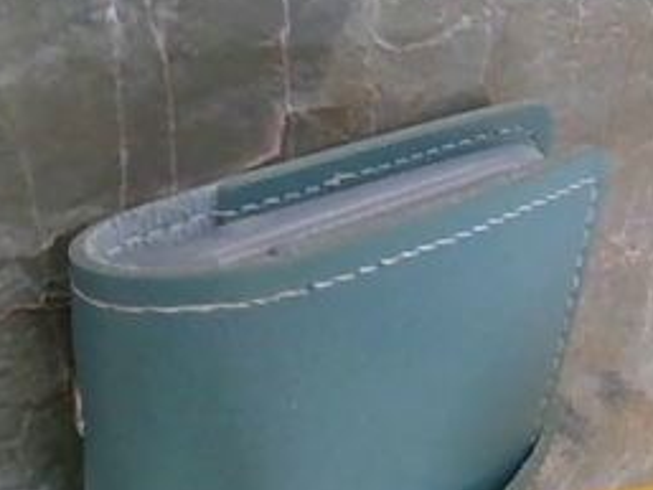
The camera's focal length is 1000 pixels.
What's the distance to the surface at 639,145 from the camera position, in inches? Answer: 7.1 in.
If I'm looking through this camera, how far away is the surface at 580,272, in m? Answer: 0.128 m.
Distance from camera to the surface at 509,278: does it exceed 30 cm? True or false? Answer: False.
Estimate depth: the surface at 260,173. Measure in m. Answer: 0.103 m.
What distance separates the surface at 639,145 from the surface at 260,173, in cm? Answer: 9.7 cm.
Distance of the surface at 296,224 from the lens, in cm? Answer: 9.8 cm.
